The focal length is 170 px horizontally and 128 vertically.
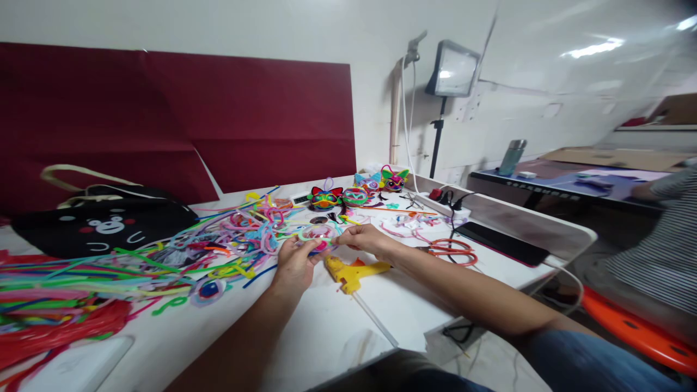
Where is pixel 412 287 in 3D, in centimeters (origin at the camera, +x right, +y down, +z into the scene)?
(10.1, 20.6, 29.7)

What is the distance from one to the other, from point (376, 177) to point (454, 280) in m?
0.51

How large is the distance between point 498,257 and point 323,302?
1.169 feet

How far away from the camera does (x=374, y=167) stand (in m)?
0.73

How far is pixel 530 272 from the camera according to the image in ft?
1.02

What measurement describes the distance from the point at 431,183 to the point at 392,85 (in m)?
0.48

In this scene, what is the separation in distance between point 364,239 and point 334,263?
0.384 ft

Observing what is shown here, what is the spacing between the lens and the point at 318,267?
0.36 meters

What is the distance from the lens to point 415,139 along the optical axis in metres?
0.77

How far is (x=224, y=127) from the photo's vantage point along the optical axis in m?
0.53

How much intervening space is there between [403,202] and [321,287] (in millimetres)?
426

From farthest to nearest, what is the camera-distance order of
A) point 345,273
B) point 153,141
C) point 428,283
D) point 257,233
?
point 153,141
point 257,233
point 345,273
point 428,283

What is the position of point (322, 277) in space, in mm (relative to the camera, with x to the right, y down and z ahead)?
(-62, 205, 331)

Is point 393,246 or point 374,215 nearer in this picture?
point 393,246

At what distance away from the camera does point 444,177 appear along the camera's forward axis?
96.4 centimetres

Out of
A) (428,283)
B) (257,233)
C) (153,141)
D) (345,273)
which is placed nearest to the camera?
(428,283)

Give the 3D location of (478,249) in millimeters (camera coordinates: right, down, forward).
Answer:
(269, 146, 368)

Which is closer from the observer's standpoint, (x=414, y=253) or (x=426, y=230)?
(x=414, y=253)

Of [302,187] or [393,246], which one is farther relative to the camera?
[302,187]

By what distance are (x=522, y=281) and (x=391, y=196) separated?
43.8 centimetres

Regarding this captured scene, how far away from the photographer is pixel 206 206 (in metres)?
0.57

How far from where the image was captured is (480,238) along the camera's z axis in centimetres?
47.2

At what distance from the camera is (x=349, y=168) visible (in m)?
0.75
